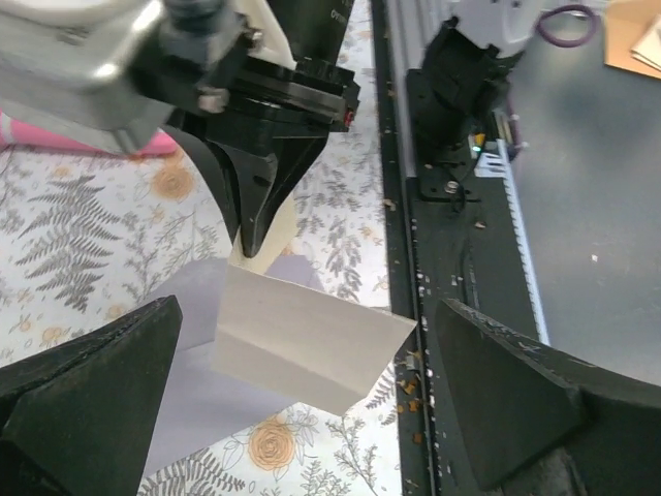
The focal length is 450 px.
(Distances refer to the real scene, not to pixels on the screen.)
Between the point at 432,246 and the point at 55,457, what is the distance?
443 millimetres

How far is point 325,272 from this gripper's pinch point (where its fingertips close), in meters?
0.311

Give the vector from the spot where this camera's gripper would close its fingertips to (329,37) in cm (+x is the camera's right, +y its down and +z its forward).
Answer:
(0.9, -9.8, 1.6)

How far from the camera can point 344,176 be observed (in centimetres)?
51.6

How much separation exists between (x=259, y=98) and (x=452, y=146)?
1.417 feet

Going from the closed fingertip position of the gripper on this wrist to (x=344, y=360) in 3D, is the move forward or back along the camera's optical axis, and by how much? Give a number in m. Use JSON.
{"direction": "forward", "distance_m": 0.089}

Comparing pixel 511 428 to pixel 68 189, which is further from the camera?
pixel 68 189

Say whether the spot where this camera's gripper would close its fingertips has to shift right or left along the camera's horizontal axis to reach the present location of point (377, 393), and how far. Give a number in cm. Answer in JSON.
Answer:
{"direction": "right", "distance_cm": 5.2}

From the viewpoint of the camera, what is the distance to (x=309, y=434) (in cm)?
38.9

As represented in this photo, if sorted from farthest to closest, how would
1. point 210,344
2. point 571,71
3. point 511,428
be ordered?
point 571,71
point 210,344
point 511,428

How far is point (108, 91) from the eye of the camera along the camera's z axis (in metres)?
0.083

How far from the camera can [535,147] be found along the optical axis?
0.569 meters

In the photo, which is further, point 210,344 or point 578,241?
point 578,241

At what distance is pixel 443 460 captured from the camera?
39.5 centimetres

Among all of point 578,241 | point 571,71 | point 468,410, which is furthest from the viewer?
point 571,71

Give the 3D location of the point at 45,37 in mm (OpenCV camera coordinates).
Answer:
(-53, -39, 80)

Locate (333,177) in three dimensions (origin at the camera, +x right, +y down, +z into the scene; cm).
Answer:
(0.2, -8.1, 51.3)

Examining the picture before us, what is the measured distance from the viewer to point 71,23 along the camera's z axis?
0.262 ft

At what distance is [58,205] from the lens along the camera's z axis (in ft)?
1.485

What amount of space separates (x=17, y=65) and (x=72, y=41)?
13mm

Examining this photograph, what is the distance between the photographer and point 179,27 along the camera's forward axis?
0.085m

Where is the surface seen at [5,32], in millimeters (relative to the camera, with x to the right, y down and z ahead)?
(-61, -41, 81)

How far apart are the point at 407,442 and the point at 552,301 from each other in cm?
21.7

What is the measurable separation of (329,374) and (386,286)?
0.224 m

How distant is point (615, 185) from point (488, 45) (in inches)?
10.84

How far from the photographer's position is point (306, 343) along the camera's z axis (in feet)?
0.781

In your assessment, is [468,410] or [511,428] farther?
[468,410]
